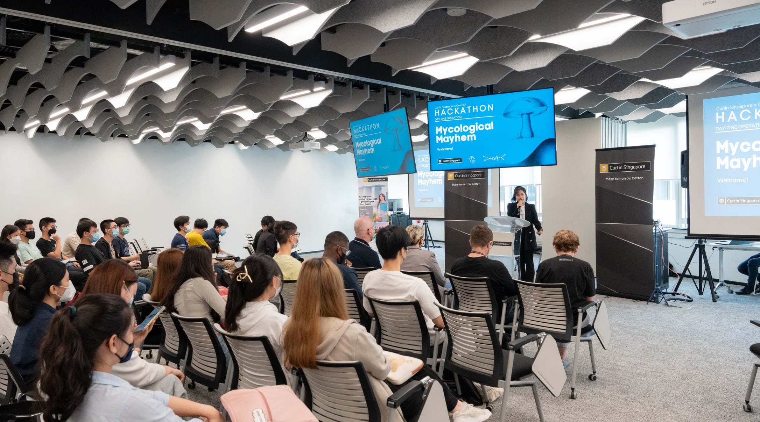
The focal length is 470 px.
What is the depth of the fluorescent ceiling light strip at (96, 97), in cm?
702.9
